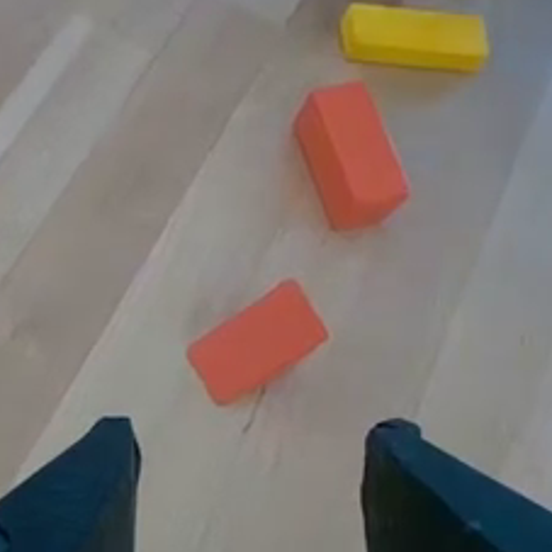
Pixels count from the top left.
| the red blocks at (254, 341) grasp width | 3 cm |
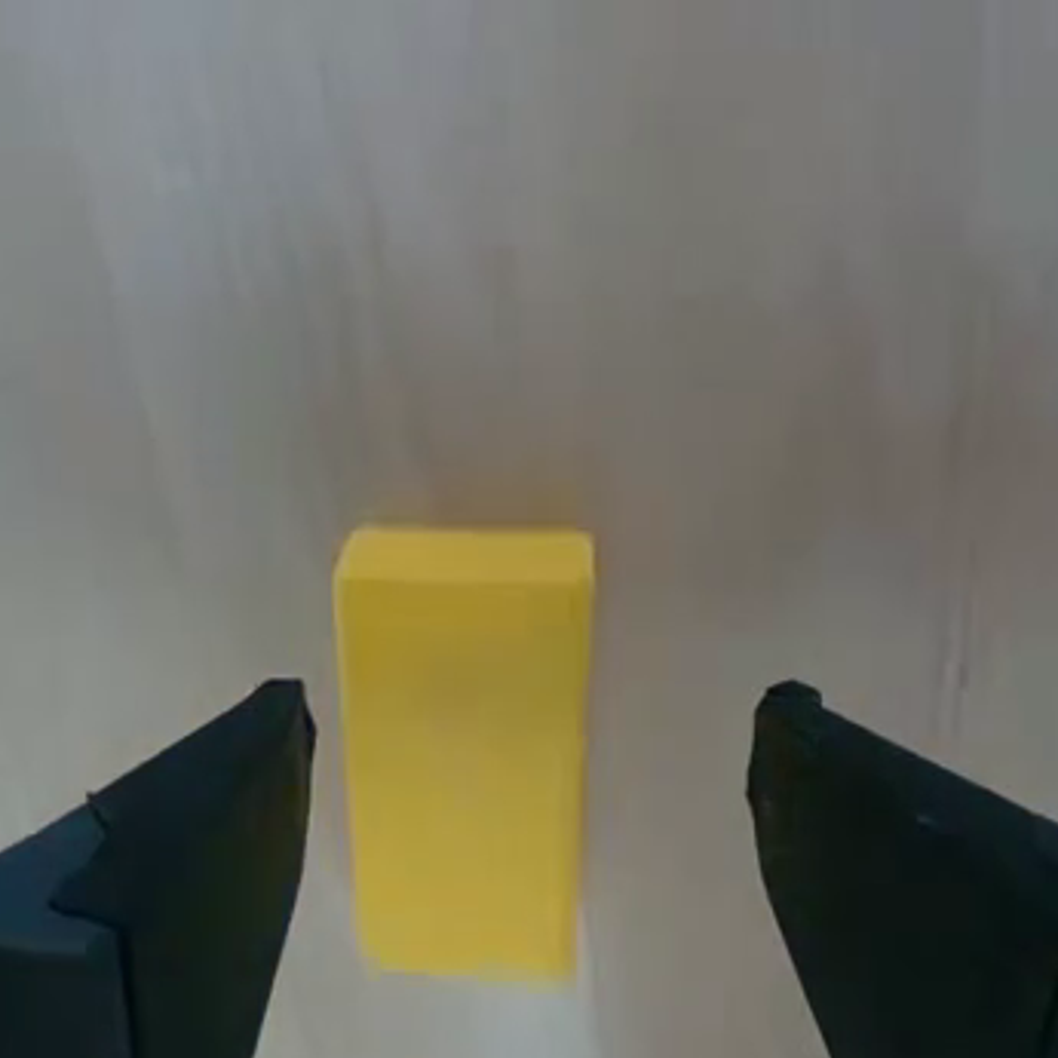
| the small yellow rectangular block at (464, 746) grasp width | 3 cm |
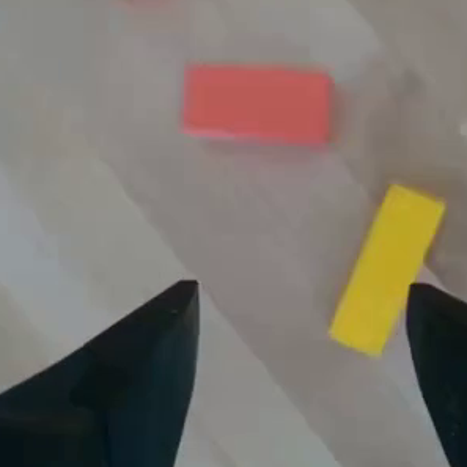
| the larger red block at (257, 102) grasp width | 3 cm |
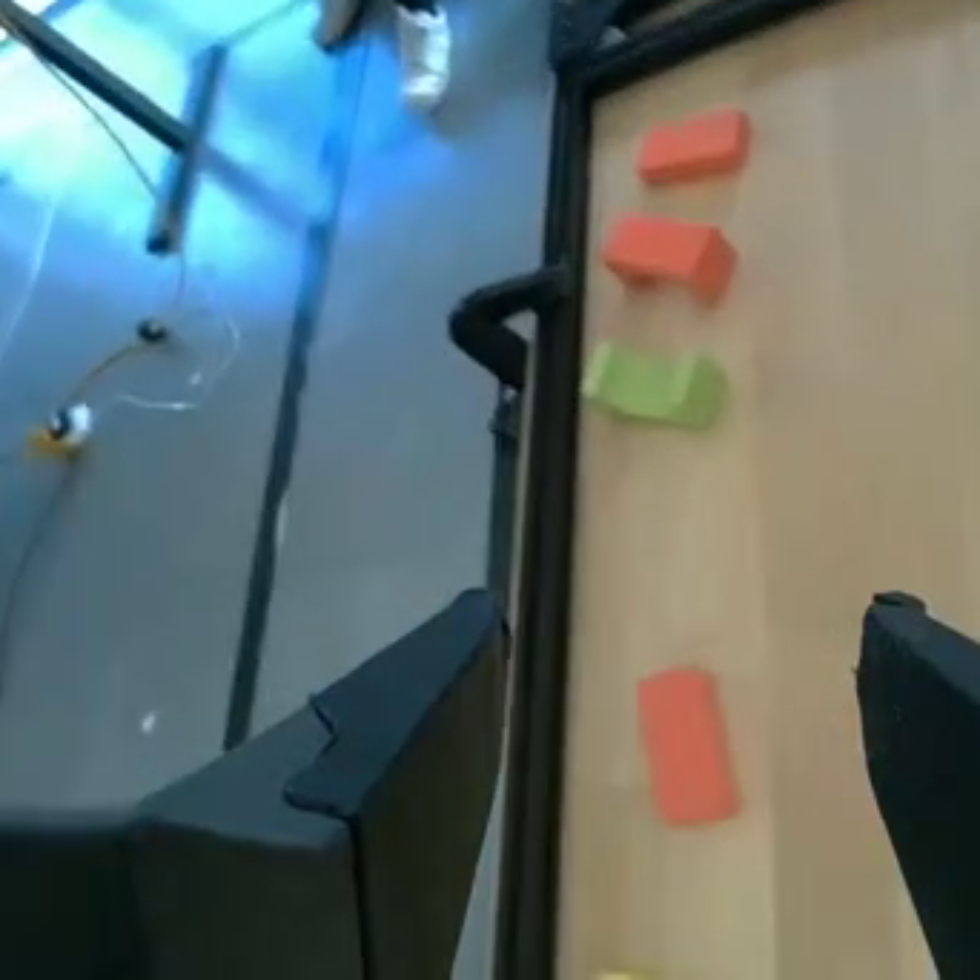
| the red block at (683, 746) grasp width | 4 cm |
